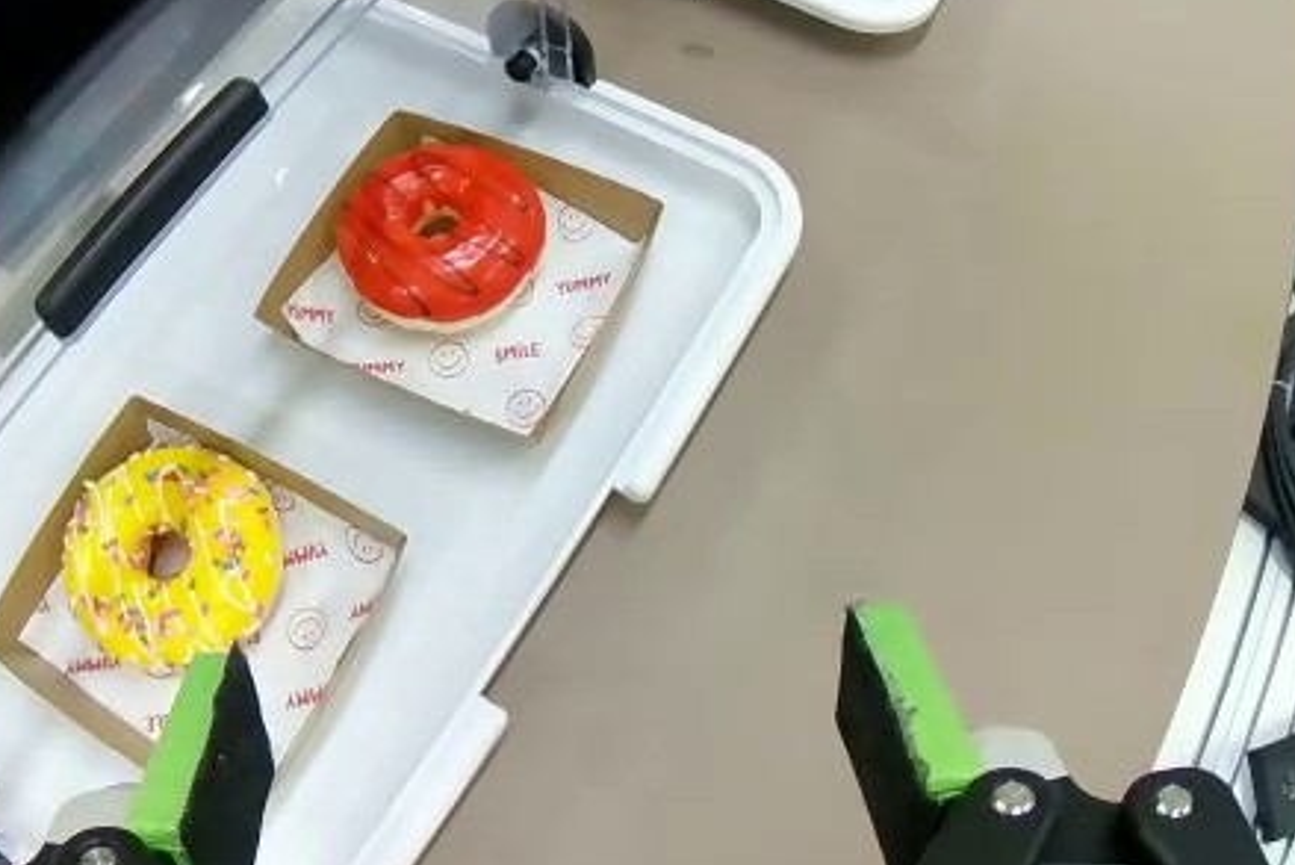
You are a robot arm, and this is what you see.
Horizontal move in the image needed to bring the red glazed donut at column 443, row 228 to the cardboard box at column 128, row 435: left.
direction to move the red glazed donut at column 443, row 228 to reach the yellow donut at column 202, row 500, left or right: left
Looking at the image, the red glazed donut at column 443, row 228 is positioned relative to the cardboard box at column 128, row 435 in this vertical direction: up.
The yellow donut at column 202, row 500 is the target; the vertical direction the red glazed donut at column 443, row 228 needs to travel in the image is down.
